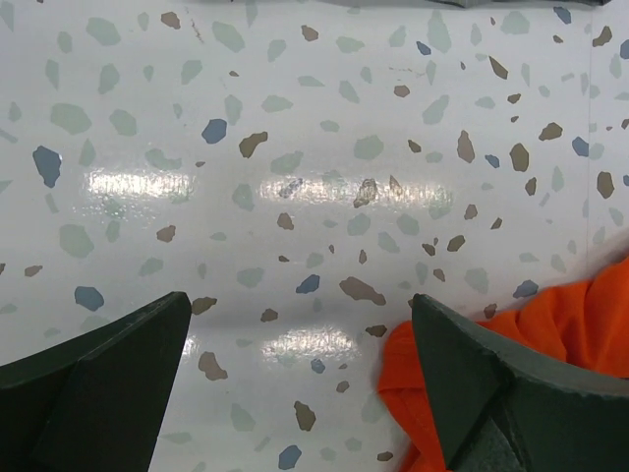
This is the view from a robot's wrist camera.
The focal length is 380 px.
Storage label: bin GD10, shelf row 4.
1. How far from the spot at (508, 442) is the spot at (461, 170) (cm)? Use a full sentence.
The distance separating the spot at (461, 170) and the spot at (508, 442) is roughly 19.8 cm.
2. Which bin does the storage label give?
The label gives bin GD10.
3. Give me the depth of the bare speckled white table @ (296, 147). Use cm. Use a full sentence.
The depth of the bare speckled white table @ (296, 147) is 22.6 cm.
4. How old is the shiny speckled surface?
I can't tell its age from a photo.
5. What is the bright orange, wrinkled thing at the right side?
It looks like a piece of orange cloth or a fabric garment.
6. Work out how far the bare speckled white table @ (296, 147) is from the spot at (534, 300). Use cm. Use a full sentence.
The distance of the bare speckled white table @ (296, 147) from the spot at (534, 300) is about 17.9 cm.
7. Estimate how far from the lens the spot at (411, 454) is. Use cm. Use a full sentence.
The distance from the camera to the spot at (411, 454) is 24.1 cm.
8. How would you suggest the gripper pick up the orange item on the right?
Pinch one of its raised folds gently and lift slowly so it doesn't snag.
